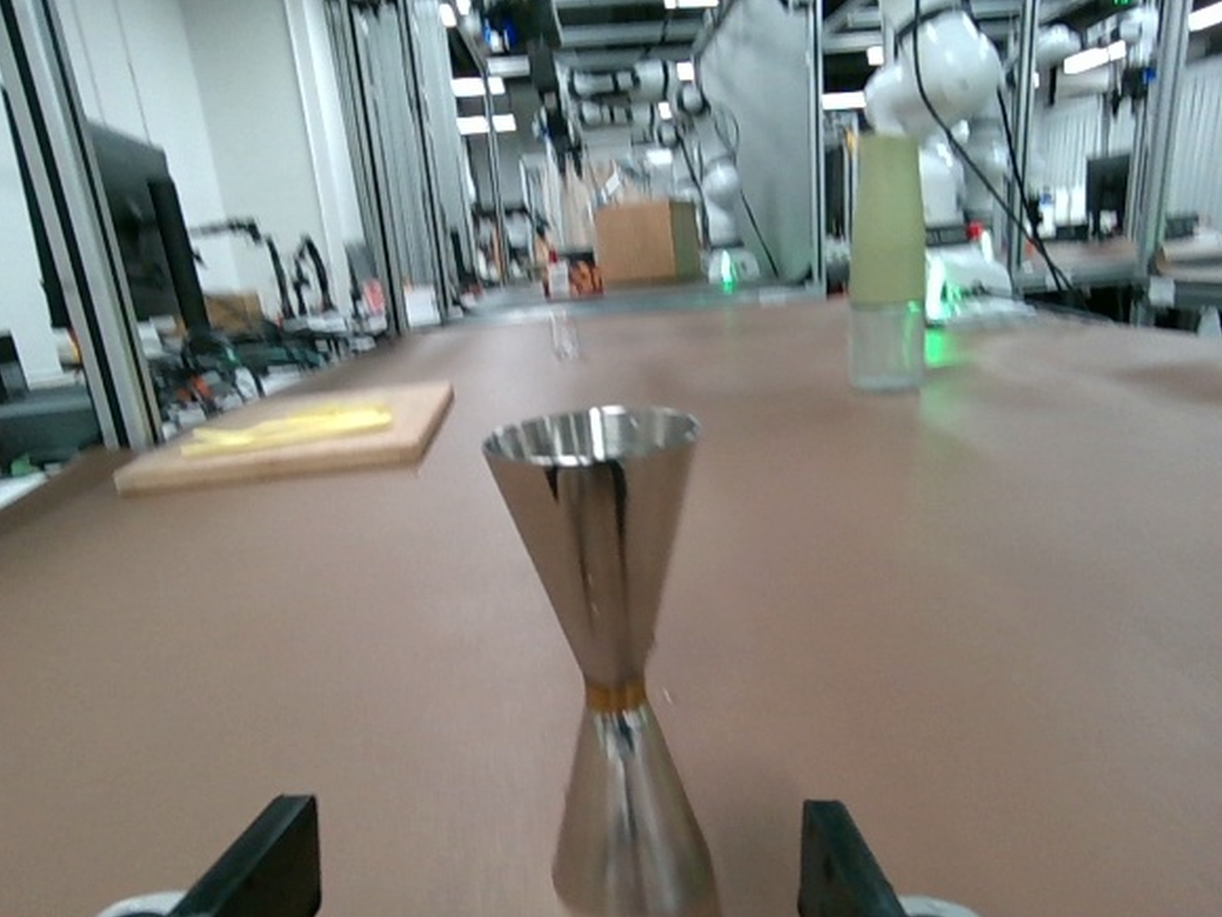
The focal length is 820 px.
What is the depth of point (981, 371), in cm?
85.8
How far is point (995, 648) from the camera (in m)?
0.303
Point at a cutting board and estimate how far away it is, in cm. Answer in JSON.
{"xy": [419, 406], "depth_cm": 82.7}
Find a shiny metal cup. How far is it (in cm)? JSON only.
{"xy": [592, 480], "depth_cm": 17.5}
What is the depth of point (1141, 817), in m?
0.213
